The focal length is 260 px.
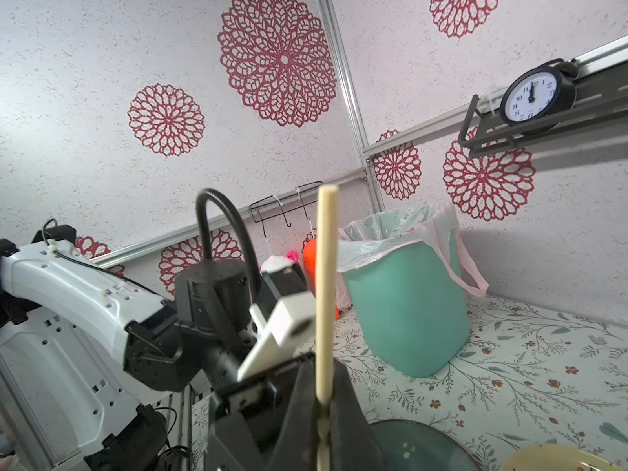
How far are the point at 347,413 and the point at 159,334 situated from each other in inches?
10.60

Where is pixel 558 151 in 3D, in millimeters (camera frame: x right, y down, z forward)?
(457, -146, 470)

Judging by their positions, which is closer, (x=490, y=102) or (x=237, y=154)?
(x=490, y=102)

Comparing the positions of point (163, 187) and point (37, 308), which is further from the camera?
point (163, 187)

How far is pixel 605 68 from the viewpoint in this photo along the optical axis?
36.3 cm

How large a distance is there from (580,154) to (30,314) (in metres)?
0.866

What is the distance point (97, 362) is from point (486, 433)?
1.815 feet

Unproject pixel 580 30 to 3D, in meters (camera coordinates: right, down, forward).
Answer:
(0.420, -0.300, 0.391)

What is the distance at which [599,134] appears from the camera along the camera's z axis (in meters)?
0.416

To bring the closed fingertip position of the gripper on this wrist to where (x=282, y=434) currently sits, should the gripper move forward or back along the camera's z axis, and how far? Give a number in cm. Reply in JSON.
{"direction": "back", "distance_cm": 3.0}

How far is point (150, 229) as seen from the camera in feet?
2.251

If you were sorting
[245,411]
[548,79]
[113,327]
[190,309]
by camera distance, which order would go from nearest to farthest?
1. [245,411]
2. [190,309]
3. [113,327]
4. [548,79]

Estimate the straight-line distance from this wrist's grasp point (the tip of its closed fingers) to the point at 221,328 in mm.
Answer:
166

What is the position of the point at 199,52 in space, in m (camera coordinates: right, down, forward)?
(-0.308, -0.464, 0.718)

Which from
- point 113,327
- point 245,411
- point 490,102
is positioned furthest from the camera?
point 490,102

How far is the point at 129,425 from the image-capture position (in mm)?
397

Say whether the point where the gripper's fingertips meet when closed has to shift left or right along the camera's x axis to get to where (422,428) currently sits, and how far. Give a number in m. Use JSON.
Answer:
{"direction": "right", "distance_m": 0.150}

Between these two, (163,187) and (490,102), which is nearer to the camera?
(490,102)

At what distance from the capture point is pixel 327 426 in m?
0.075

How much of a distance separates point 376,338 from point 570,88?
493 mm

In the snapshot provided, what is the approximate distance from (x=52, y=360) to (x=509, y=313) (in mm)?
790

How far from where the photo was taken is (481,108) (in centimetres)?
52.1

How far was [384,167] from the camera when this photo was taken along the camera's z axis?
87.2cm

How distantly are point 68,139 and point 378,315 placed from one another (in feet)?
2.521

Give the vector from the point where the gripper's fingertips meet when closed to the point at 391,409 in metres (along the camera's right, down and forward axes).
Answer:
(0.128, 0.227, 0.352)

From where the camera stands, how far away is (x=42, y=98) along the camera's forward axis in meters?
0.595

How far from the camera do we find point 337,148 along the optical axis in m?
0.897
